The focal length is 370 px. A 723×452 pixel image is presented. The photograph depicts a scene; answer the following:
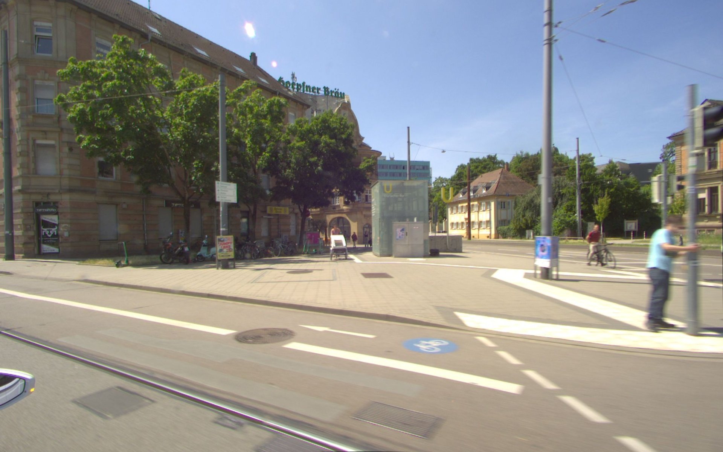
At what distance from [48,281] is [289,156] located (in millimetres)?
21043

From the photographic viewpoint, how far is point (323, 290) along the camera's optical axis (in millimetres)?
9226

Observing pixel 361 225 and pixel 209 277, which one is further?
pixel 361 225

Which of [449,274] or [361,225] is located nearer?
[449,274]

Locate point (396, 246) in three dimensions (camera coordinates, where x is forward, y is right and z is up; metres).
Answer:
(19.52, 1.83, -0.72)

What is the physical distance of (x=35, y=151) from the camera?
2254cm

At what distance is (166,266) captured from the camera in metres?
16.5

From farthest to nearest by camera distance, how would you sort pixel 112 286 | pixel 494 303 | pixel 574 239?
pixel 574 239 > pixel 112 286 > pixel 494 303

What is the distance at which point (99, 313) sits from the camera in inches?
287

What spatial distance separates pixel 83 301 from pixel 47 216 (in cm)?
1940

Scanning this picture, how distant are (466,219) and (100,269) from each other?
6612cm

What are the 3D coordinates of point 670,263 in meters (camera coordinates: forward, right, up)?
(5.66, 4.73, -0.45)

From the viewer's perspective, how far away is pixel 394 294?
28.2ft

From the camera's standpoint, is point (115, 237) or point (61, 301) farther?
point (115, 237)

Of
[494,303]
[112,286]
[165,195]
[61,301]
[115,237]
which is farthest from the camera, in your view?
[165,195]

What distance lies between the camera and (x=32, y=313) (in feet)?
24.1

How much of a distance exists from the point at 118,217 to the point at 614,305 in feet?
93.1

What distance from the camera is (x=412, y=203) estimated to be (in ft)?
67.9

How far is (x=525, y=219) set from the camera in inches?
2139

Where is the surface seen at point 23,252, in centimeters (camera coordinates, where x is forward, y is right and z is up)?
(2250, -2060, -114)

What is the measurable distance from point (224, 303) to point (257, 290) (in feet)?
3.62

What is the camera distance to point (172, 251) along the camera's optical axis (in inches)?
725

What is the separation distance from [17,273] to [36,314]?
37.1 feet
